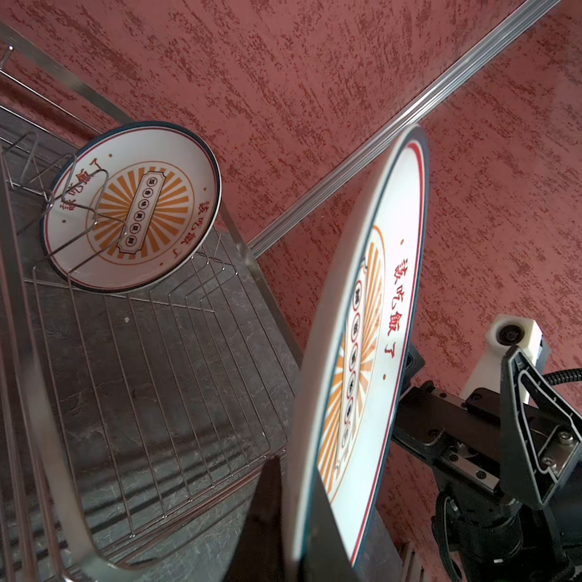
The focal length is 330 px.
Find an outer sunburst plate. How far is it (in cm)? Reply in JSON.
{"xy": [142, 183], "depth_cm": 33.5}
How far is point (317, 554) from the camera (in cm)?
6.2
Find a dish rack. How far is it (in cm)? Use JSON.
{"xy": [135, 389], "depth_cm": 32.4}
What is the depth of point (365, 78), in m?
0.662
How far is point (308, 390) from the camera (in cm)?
7.2
